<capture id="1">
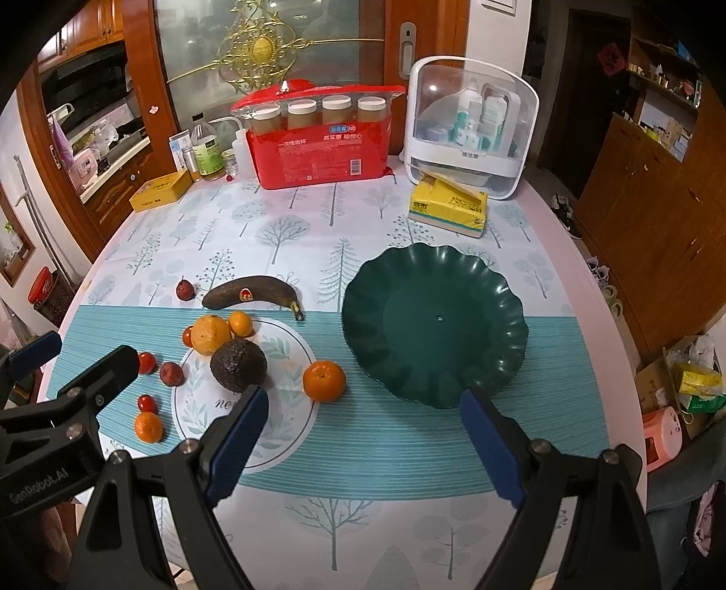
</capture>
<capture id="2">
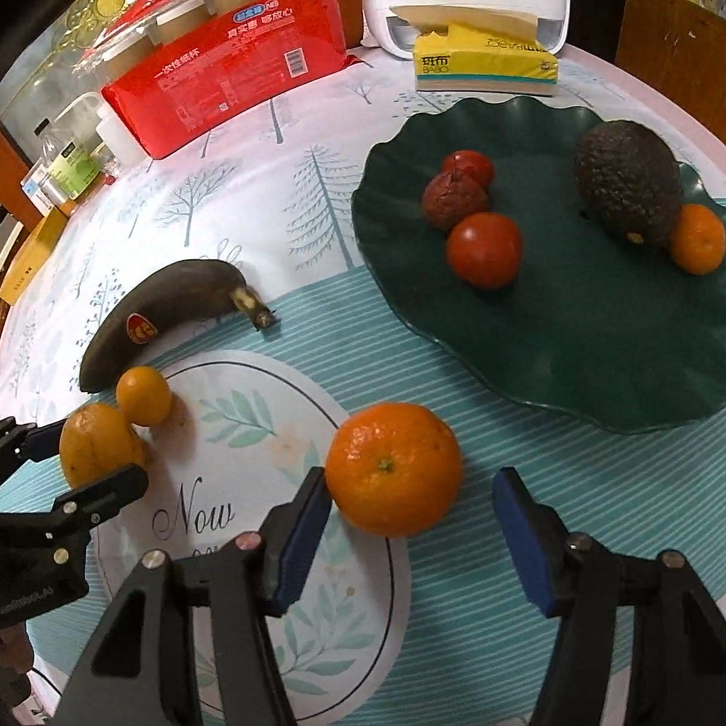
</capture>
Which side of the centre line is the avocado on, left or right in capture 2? right
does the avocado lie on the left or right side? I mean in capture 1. left
